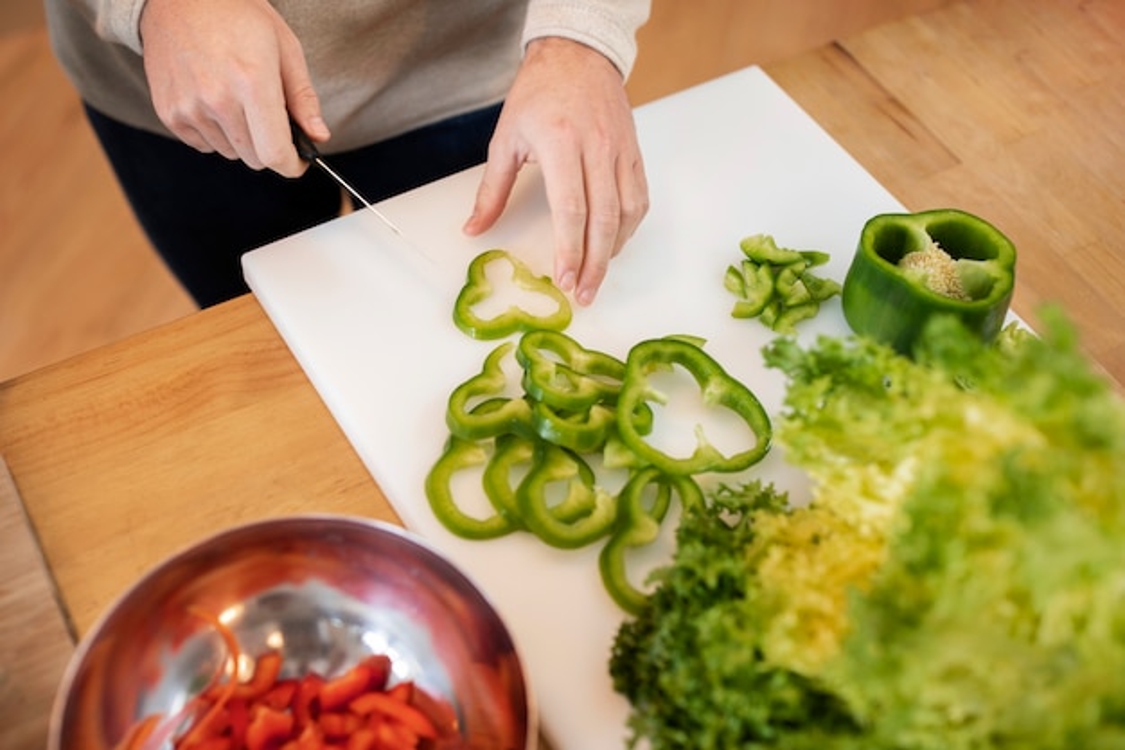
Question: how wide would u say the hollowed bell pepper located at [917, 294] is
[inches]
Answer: 3.4

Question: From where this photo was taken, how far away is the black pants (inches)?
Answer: 42.2

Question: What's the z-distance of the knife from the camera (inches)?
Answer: 35.0

